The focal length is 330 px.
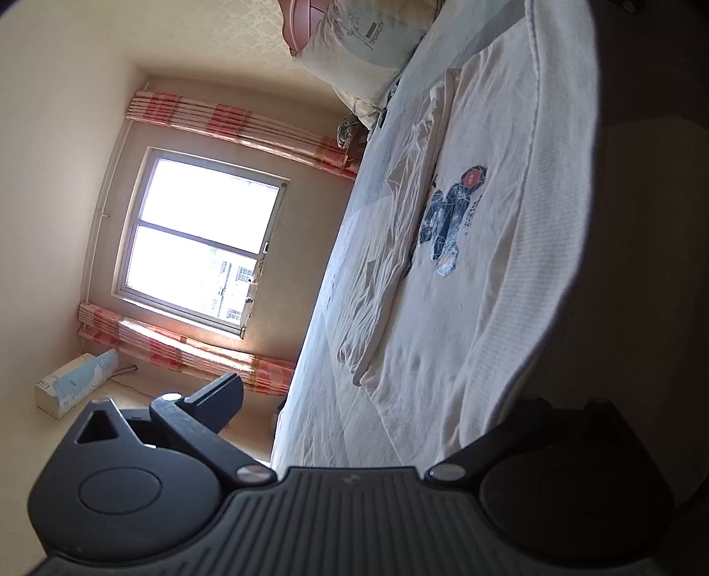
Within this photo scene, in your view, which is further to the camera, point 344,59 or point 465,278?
point 344,59

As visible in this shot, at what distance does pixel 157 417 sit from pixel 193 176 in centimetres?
300.0

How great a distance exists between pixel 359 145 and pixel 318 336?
1.473m

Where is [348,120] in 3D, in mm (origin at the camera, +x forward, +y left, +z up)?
(1828, 15, 1101)

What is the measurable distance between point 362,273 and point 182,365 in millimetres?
2532

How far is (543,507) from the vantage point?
4.4 centimetres

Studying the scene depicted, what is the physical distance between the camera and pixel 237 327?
2806 millimetres

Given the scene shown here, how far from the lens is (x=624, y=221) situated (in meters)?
0.098

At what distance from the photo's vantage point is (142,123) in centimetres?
225.3

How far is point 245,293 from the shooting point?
109.08 inches

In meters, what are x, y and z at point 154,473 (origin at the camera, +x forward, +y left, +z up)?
(0.053, 0.041, -0.037)

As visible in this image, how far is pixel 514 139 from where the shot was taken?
0.199 metres

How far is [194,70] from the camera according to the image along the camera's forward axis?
2012 mm

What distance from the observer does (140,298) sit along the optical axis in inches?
103.77

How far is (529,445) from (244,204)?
2.858 metres

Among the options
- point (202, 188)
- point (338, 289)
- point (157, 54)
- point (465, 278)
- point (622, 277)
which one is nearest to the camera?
point (622, 277)

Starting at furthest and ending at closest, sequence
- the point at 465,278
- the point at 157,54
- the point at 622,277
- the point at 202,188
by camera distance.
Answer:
the point at 202,188 > the point at 157,54 > the point at 465,278 > the point at 622,277

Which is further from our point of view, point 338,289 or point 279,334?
point 279,334

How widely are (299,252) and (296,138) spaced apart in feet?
3.033

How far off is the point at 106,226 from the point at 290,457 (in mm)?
2863

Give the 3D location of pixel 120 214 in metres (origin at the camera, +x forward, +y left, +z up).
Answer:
(2.401, 2.098, 0.771)

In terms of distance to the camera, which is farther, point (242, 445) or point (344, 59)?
point (242, 445)

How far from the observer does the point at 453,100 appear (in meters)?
0.340
